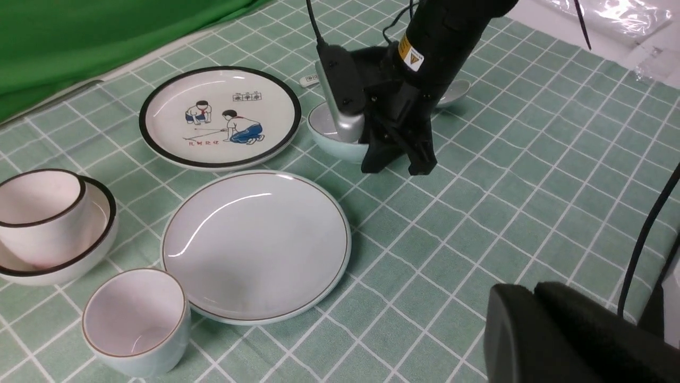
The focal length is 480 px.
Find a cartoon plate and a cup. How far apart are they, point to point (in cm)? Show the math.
Cartoon plate: pixel (220, 113), depth ≈ 60.2 cm
Cup: pixel (138, 311), depth ≈ 39.4 cm
Difference across the image ≈ 19.9 cm
Depth difference = 60.2 - 39.4 = 20.8 cm
Distance = √(difference across the image² + depth difference²) = √(19.9² + 20.8²) = 28.8 cm
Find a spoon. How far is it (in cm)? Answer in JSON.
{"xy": [459, 89], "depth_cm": 66.8}
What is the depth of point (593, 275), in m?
0.488
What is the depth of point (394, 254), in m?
0.488
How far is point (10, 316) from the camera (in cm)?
41.7
